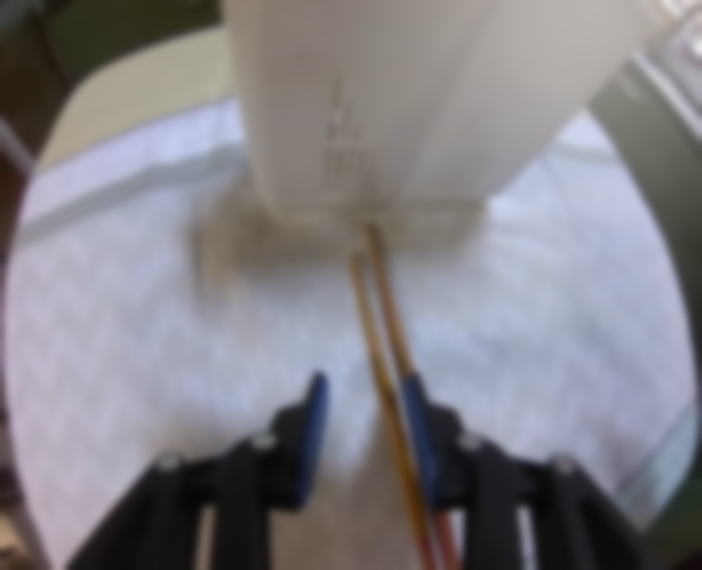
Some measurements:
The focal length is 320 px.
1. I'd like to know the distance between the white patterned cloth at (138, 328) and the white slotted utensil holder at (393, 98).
0.153 meters
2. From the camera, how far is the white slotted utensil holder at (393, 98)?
0.088 meters
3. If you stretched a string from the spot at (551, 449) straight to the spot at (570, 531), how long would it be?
0.131 meters
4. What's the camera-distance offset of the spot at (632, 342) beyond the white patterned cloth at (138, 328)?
0.034 meters
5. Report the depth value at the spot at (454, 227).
0.172 meters
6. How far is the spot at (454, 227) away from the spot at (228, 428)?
0.158 meters
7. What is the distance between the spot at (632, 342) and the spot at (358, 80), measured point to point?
0.253 meters
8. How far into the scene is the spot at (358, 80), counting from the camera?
0.080 meters
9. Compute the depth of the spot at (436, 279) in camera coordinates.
0.160 meters
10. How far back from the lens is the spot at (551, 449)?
0.137 meters
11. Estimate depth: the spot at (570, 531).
0.037 meters
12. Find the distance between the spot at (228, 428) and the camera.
0.125 meters
